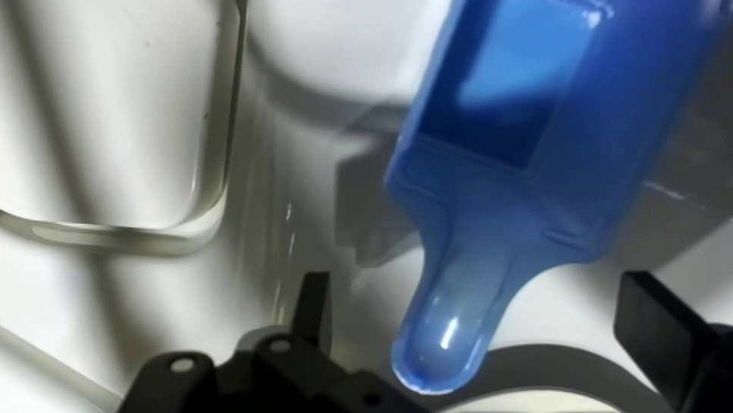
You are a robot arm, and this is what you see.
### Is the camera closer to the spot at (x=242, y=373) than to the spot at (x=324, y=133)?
yep

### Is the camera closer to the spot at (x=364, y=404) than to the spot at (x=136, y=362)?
yep

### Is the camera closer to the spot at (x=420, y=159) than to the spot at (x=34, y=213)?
yep

